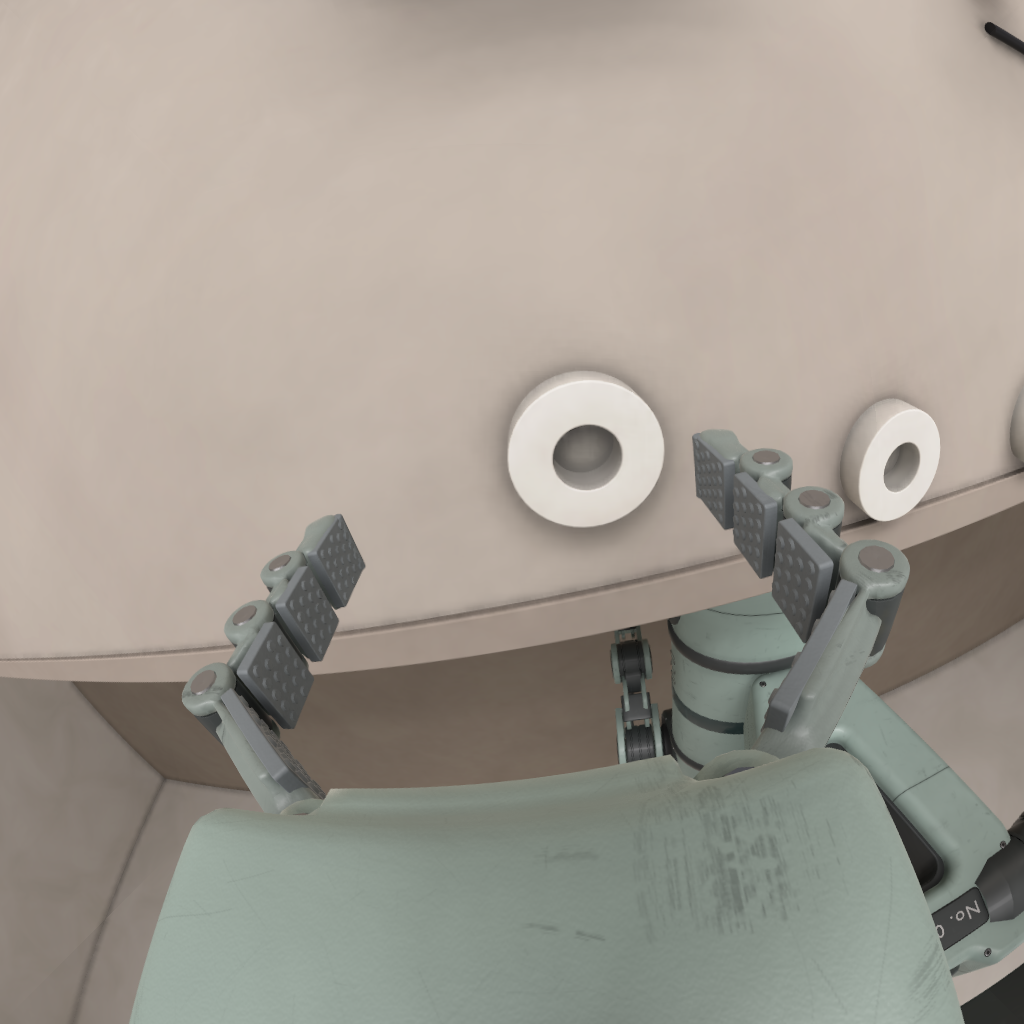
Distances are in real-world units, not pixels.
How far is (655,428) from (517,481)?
5.9 cm

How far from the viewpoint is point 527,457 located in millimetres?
184

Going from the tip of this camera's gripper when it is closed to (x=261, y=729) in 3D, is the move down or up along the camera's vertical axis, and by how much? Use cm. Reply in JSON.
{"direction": "down", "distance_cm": 4.5}

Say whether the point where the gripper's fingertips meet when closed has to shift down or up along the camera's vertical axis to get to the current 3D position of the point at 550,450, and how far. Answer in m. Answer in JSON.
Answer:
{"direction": "up", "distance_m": 0.021}

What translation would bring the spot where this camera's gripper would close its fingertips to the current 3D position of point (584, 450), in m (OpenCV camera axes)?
(0.030, -0.024, 0.052)

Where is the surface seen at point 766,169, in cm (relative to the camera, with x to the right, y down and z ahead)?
(10.6, -14.2, 13.8)

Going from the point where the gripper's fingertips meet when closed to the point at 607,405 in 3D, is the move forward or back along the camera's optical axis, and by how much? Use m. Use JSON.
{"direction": "forward", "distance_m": 0.024}

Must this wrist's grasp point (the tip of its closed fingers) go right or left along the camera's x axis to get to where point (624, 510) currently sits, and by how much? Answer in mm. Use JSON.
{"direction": "right", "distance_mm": 46}

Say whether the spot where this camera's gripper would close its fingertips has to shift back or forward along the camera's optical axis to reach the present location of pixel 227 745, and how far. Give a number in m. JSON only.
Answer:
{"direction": "back", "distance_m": 0.072}

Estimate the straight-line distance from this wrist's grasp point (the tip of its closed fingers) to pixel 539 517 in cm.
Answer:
6.9

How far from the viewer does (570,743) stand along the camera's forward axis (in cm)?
150.8

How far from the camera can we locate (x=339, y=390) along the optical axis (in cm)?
18.8

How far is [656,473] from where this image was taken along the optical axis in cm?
18.7

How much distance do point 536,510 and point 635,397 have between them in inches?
2.43

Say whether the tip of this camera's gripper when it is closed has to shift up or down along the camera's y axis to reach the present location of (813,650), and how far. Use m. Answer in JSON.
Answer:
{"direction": "down", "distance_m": 0.024}

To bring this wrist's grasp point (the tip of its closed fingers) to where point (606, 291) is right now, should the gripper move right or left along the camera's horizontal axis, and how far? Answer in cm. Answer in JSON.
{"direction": "right", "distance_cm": 3.5}

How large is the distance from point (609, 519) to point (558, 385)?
6.2 centimetres

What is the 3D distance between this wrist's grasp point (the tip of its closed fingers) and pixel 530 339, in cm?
7.2

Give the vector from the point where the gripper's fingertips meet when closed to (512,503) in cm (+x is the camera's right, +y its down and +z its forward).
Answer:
(-0.2, -0.1, 6.5)

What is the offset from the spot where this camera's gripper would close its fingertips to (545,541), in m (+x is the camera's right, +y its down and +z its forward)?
(0.014, 0.017, 0.074)
